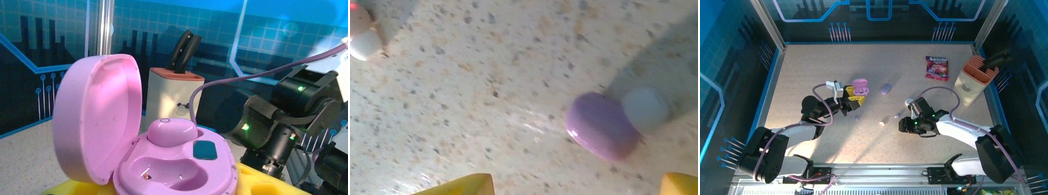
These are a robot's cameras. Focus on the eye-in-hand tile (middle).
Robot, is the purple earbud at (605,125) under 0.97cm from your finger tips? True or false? false
